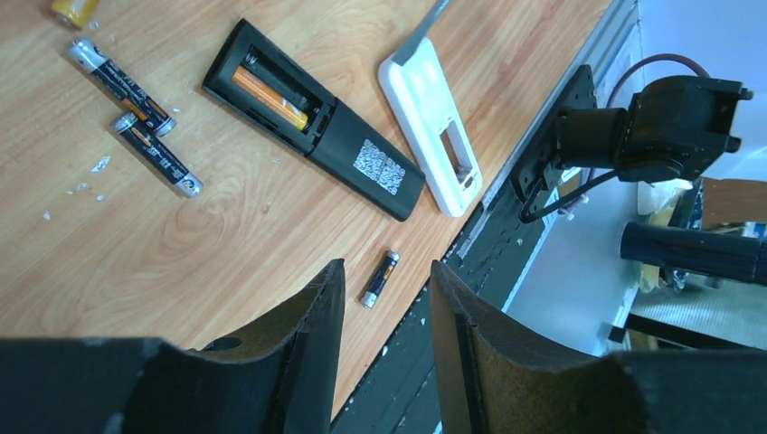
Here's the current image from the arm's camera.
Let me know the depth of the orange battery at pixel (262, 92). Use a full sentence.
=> Along the camera's viewing axis, the orange battery at pixel (262, 92) is 190 mm out.
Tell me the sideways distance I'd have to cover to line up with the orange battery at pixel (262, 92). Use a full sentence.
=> The arm's lateral step to align the jaws with the orange battery at pixel (262, 92) is 61 mm to the left.
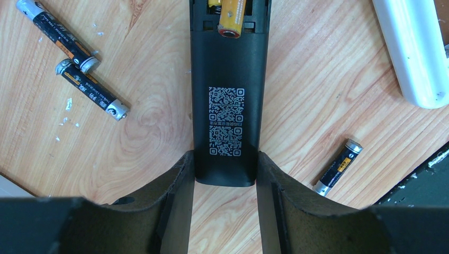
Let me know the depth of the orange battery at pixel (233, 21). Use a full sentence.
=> Along the camera's viewing axis, the orange battery at pixel (233, 21) is 99 mm out.
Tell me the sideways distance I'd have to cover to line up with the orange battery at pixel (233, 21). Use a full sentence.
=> The arm's lateral step to align the jaws with the orange battery at pixel (233, 21) is 3 mm to the right.
